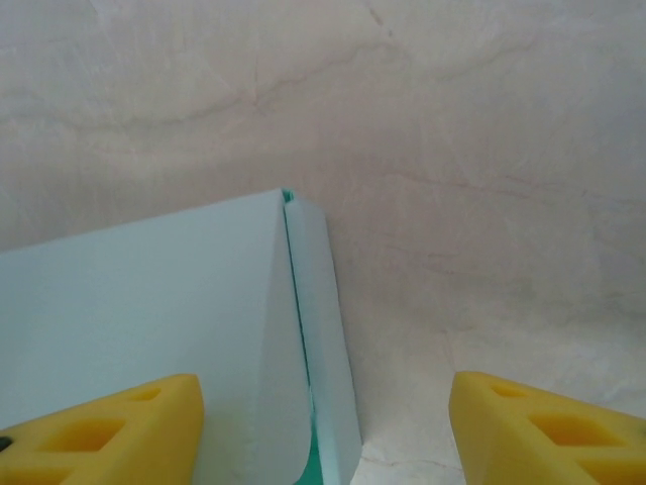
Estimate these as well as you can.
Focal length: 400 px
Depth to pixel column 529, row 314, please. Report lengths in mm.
154 mm
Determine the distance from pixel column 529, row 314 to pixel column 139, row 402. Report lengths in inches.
5.5 in
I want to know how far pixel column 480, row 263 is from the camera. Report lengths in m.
0.160 m
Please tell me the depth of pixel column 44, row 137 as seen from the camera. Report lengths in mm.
225 mm
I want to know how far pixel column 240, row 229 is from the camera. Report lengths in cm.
13.5 cm
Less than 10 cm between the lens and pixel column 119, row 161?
no
